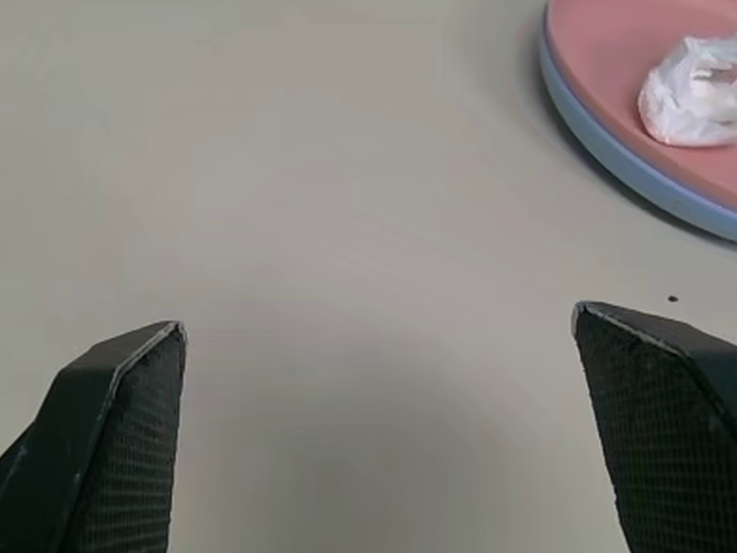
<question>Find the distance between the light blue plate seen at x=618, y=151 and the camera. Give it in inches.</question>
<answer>about 12.5 inches</answer>
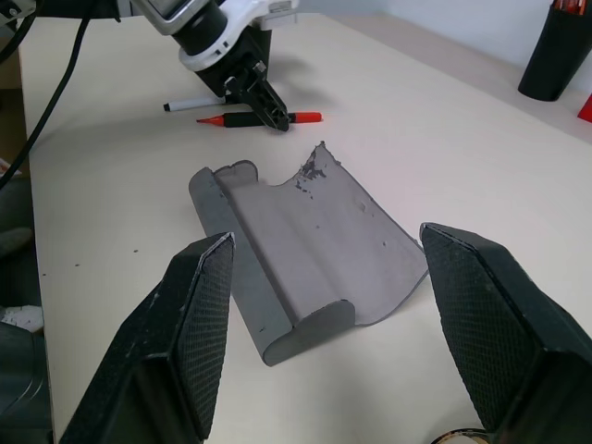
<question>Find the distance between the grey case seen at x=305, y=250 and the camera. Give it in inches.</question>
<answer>about 10.3 inches</answer>
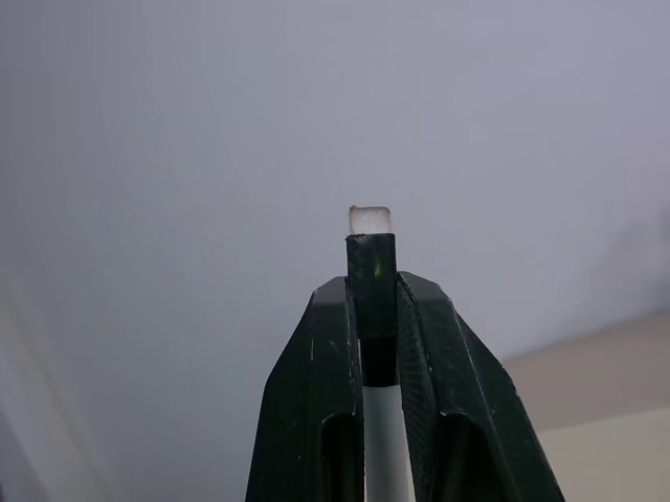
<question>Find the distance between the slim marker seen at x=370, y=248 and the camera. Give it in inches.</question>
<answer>about 3.8 inches</answer>
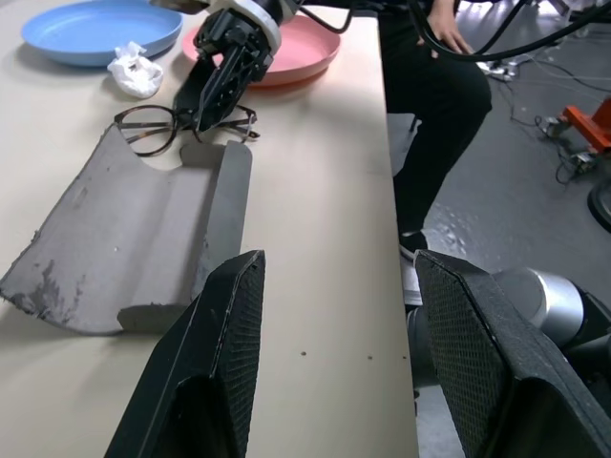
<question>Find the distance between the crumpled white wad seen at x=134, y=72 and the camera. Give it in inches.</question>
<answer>about 16.0 inches</answer>
